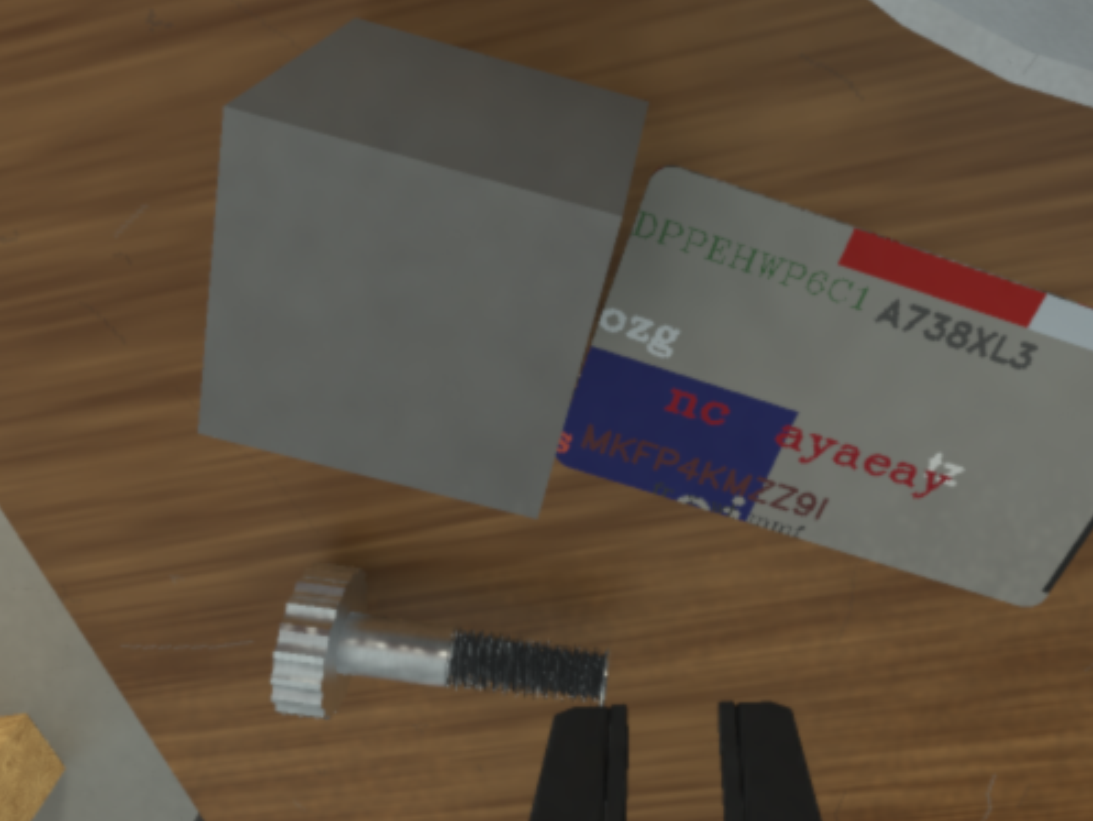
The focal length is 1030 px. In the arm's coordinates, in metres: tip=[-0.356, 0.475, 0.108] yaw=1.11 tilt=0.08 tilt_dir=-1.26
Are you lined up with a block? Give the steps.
Block: pixel (412, 260)
Where the gripper would land: (689, 428)
Gap right in the picture ~ -0.027 m
Gap up in the picture ~ 0.047 m
Picture right, in the arm's axes = (cos(yaw), sin(yaw)) = (cos(1.11), sin(1.11)) = (0.445, 0.896)
Picture up, in the arm's axes = (-sin(yaw), cos(yaw)) = (-0.896, 0.445)
Move = gap right * picture right + gap up * picture up = -0.027 * (0.445, 0.896) + 0.047 * (-0.896, 0.445) = (-0.054, -0.003) m
New position = tip + move = (-0.356, 0.475) + (-0.054, -0.003) = (-0.410, 0.472) m
Distance to move = sqrt((-0.054)**2 + (-0.003)**2) = 0.054 m
Lined up (within 0.02 m)? 0.054 >= 0.02, so no
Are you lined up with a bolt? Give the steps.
Bolt: pixel (407, 652)
Where the gripper would land: (689, 428)
Gap right in the picture ~ -0.046 m
Gap up in the picture ~ -0.034 m
Picture right, in the arm's axes = (cos(yaw), sin(yaw)) = (cos(1.11), sin(1.11)) = (0.445, 0.896)
Picture up, in the arm's axes = (-sin(yaw), cos(yaw)) = (-0.896, 0.445)
Move = gap right * picture right + gap up * picture up = -0.046 * (0.445, 0.896) + (-0.034) * (-0.896, 0.445) = (0.010, -0.056) m
New position = tip + move = (-0.356, 0.475) + (0.010, -0.056) = (-0.346, 0.419) m
Distance to move = sqrt(0.010**2 + (-0.056)**2) = 0.057 m
Lined up (within 0.02 m)? 0.057 >= 0.02, so no
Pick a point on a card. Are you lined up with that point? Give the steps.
Card: pixel (865, 390)
Where the gripper would land: (689, 428)
Gap right in the picture ~ 0.027 m
Gap up in the picture ~ 0.007 m
Picture right, in the arm's axes = (cos(yaw), sin(yaw)) = (cos(1.11), sin(1.11)) = (0.445, 0.896)
Picture up, in the arm's axes = (-sin(yaw), cos(yaw)) = (-0.896, 0.445)
Move = gap right * picture right + gap up * picture up = 0.027 * (0.445, 0.896) + 0.007 * (-0.896, 0.445) = (0.006, 0.027) m
New position = tip + move = (-0.356, 0.475) + (0.006, 0.027) = (-0.350, 0.502) m
Distance to move = sqrt(0.006**2 + 0.027**2) = 0.028 m
Lined up (within 0.02 m)? 0.028 >= 0.02, so no
